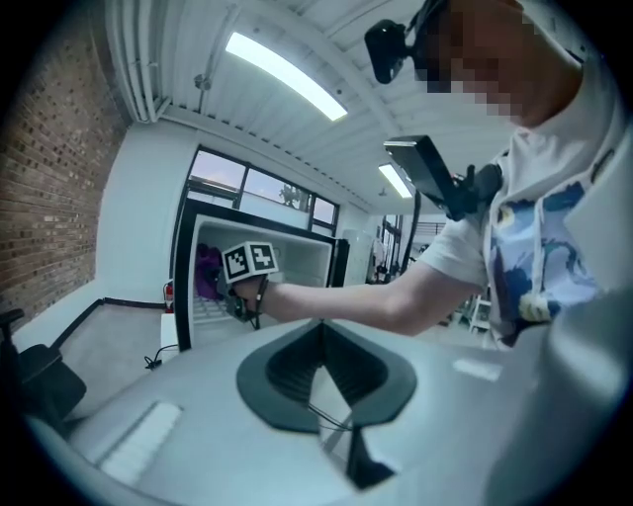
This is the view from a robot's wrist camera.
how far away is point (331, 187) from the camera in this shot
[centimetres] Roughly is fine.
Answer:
It's roughly 295 centimetres from the lens.
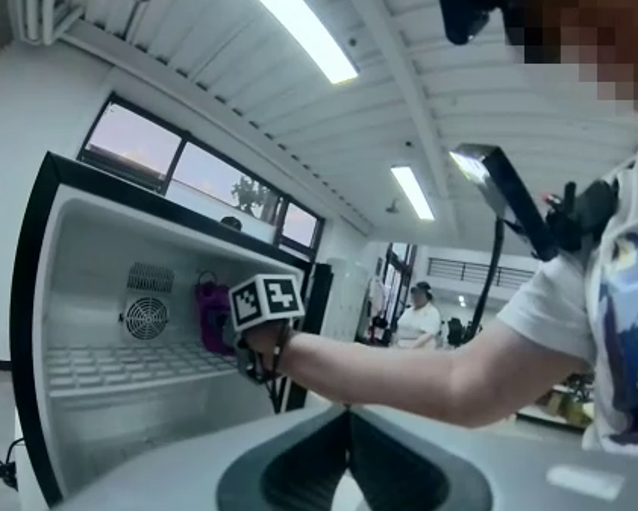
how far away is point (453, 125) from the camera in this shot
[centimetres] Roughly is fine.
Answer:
It's roughly 153 centimetres from the lens.
